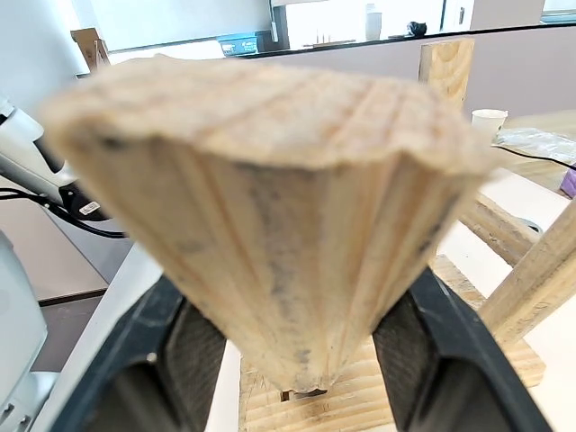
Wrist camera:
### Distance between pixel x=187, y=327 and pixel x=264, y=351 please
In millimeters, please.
They're about 24 mm apart.

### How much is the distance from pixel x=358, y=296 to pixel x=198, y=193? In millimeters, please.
About 39 mm.

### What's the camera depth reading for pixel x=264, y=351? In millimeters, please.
The depth is 75 mm.

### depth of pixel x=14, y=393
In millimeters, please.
Maybe 237 mm.

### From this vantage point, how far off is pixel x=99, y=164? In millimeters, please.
It's roughly 39 mm from the lens.

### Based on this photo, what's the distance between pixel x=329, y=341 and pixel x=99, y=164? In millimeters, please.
62 mm

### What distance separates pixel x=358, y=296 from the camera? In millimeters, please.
It's 59 mm away.

